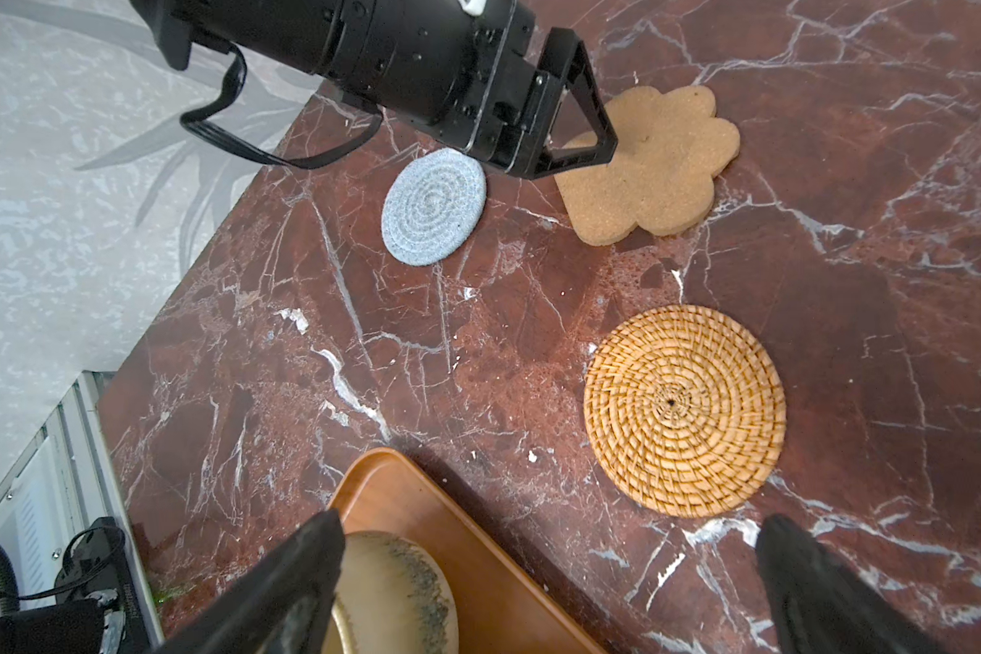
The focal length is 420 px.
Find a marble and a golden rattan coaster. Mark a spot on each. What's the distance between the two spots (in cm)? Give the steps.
Marble: at (923, 239), depth ≈ 21.4 cm
Golden rattan coaster: at (684, 394), depth ≈ 23.2 cm
Difference in the image plane ≈ 14.1 cm
Depth difference = 23.2 - 21.4 = 1.8 cm
Straight-line distance = √(difference in the image plane² + depth difference²) = √(14.1² + 1.8²) = 14.2 cm
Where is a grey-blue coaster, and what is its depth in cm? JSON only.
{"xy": [433, 206], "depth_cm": 35.7}
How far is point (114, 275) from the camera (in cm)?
50.3
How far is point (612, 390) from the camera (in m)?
0.247
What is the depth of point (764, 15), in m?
0.298
